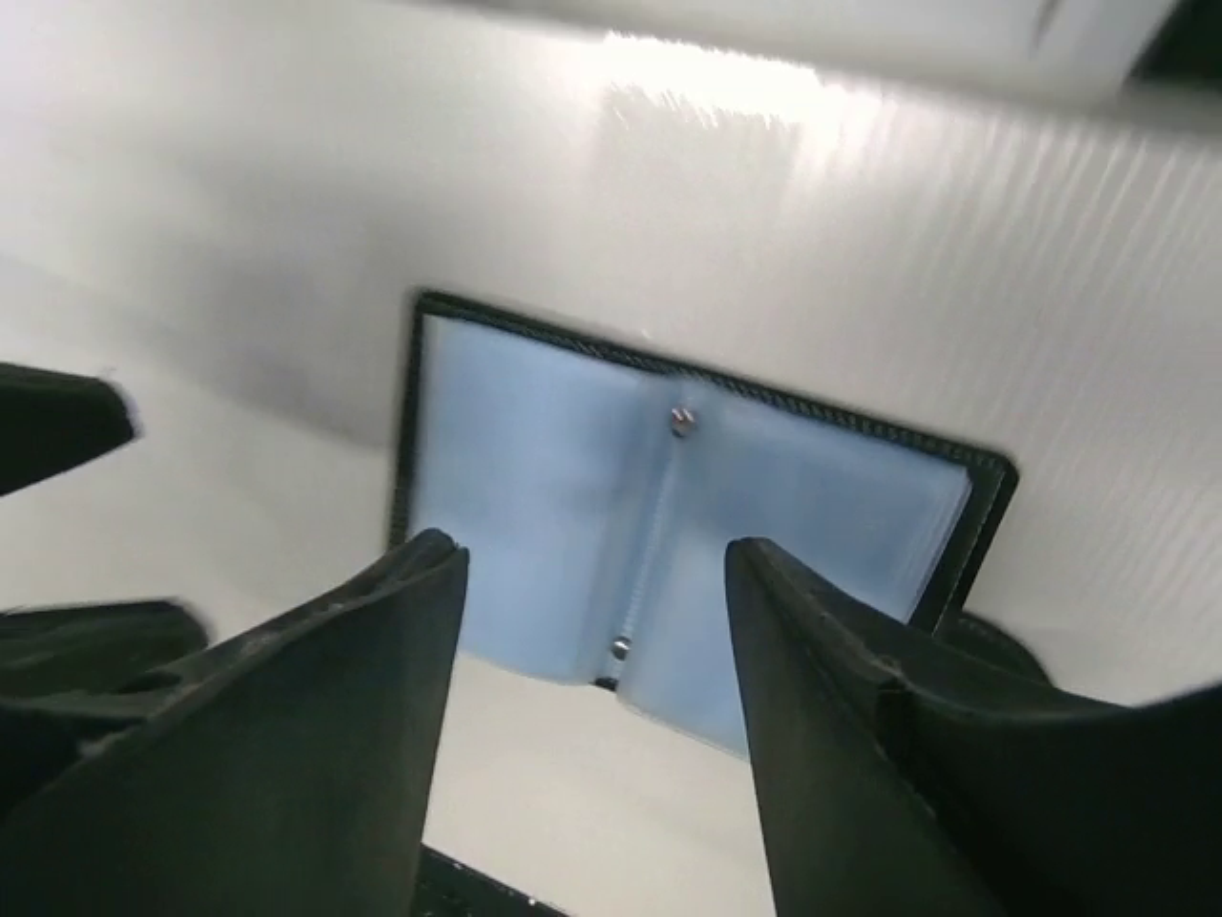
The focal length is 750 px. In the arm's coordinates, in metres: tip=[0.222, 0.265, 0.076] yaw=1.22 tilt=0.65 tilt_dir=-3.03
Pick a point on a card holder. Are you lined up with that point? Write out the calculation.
Card holder: at (596, 469)
Going straight down, the gripper lands at: (662, 467)
Gap right in the picture ≈ -0.018 m
Gap up in the picture ≈ -0.002 m
Picture right, in the arm's axes = (cos(yaw), sin(yaw)) = (cos(1.22), sin(1.22)) = (0.344, 0.939)
Picture up, in the arm's axes = (-sin(yaw), cos(yaw)) = (-0.939, 0.344)
Move = gap right × picture right + gap up × picture up = -0.018 × (0.344, 0.939) + (-0.002) × (-0.939, 0.344) = (-0.004, -0.018) m
New position = tip + move = (0.222, 0.265) + (-0.004, -0.018) = (0.218, 0.247) m
Distance to move = √((-0.004)² + (-0.018)²) = 0.018 m
Lined up (within 0.02 m)? 0.018 < 0.02, so yes
